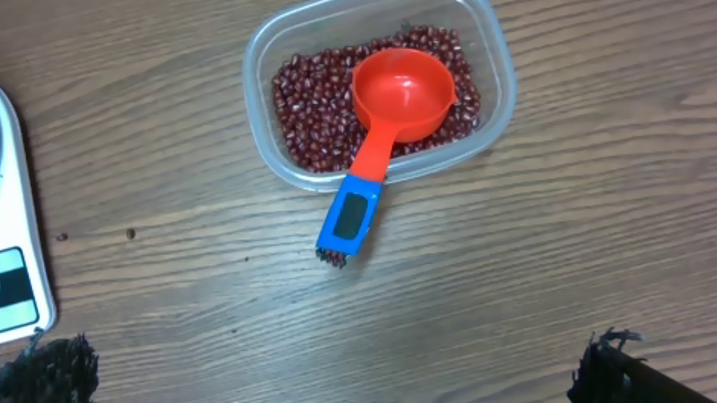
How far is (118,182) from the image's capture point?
0.363 m

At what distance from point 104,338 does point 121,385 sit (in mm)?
35

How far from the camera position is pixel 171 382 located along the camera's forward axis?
34.8cm

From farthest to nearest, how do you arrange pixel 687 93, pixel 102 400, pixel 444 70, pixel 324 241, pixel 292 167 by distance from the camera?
1. pixel 687 93
2. pixel 102 400
3. pixel 444 70
4. pixel 292 167
5. pixel 324 241

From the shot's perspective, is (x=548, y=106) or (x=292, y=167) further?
(x=548, y=106)

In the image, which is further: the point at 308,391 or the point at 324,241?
the point at 308,391

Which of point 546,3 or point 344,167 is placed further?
point 546,3

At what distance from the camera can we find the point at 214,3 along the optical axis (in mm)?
378

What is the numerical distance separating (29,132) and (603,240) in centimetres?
43.3

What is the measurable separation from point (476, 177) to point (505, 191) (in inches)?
0.90

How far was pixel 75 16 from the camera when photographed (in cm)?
37.8

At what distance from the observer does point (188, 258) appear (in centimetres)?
35.7

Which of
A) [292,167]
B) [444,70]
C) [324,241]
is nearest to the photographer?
[324,241]

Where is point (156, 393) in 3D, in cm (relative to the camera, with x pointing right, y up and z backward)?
(-14.3, -13.5, -34.7)

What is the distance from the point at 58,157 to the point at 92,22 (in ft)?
0.363

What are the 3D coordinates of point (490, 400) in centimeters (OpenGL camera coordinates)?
(9.0, -13.6, -34.6)

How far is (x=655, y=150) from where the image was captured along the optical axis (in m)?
0.364

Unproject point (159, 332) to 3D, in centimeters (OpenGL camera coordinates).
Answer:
(-14.3, -9.3, -35.2)

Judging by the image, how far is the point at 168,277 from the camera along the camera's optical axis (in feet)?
1.167

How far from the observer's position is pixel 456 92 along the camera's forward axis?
0.335 metres

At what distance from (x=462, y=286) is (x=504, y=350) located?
51 mm

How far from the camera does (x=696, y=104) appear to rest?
36.8cm

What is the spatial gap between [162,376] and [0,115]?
0.725 feet
